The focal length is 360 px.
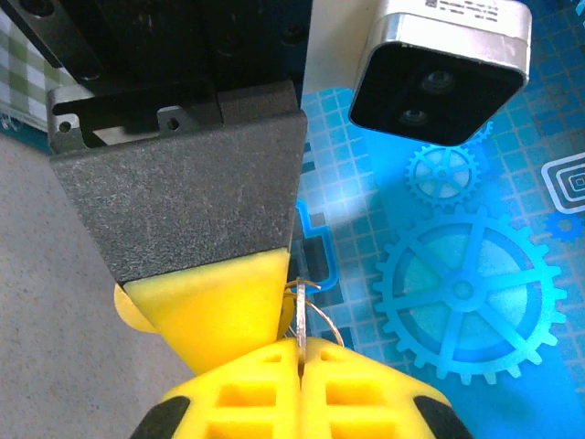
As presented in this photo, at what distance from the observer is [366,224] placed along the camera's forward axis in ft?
2.178

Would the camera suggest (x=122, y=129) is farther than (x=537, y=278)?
No

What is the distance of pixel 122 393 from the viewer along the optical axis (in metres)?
0.488

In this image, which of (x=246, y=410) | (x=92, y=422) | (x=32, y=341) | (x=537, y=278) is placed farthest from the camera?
(x=537, y=278)

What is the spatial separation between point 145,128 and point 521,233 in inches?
25.33

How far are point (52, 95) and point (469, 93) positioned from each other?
0.363 feet

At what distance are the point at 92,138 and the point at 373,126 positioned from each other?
87mm

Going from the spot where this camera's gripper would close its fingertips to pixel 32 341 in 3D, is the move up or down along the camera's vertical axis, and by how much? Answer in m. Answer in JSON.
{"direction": "down", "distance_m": 0.097}

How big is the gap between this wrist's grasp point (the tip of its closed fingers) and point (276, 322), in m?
0.017

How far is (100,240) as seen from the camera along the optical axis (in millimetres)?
75

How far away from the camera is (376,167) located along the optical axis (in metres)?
0.682

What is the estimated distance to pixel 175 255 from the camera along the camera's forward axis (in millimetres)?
75

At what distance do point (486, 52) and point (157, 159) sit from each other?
0.276ft

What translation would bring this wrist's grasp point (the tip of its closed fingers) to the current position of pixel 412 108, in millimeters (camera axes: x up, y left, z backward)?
(70, -36, -18)

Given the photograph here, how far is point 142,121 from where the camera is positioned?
0.097 m

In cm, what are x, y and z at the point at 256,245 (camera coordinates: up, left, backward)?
(-0.5, 0.8, -7.6)

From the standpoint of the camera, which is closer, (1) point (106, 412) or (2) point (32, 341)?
(2) point (32, 341)

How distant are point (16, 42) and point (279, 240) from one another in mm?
581

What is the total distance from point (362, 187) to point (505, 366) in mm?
375

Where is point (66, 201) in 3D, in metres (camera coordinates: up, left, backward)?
(0.029, 0.311, -0.485)

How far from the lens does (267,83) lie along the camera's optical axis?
0.093 m

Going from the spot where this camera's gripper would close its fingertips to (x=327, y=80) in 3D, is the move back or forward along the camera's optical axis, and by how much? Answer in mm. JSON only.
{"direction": "forward", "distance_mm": 35}

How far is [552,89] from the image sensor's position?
618mm

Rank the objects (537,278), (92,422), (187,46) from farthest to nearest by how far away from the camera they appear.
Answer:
(537,278) → (92,422) → (187,46)

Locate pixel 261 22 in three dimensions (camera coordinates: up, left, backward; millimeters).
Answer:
(44, 7, -77)

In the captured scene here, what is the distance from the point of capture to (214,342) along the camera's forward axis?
0.264ft
